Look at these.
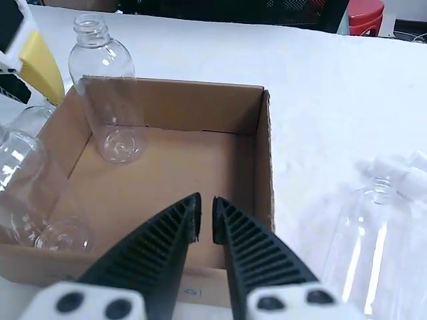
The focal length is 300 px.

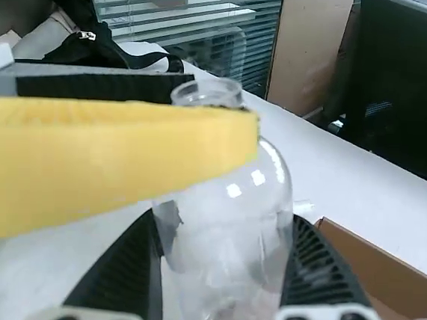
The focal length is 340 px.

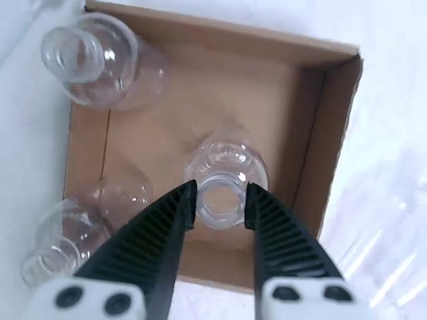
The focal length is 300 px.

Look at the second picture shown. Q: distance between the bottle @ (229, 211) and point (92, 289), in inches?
1.7 inches

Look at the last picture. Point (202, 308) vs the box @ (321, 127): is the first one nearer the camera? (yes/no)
No

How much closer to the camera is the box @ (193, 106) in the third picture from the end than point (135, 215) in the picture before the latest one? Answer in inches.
4.5 inches

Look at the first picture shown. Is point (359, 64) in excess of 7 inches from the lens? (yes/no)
Yes

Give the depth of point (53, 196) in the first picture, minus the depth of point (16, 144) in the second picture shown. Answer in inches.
6.5 inches

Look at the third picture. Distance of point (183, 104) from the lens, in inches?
9.0 inches

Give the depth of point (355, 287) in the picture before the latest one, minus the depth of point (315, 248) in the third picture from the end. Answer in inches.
-5.4 inches

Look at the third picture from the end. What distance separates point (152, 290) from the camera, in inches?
3.2 inches

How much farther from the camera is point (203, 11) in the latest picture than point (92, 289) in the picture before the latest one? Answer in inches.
5.4 inches

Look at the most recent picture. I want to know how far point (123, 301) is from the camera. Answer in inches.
2.9 inches

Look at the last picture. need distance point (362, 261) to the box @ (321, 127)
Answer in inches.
4.7 inches

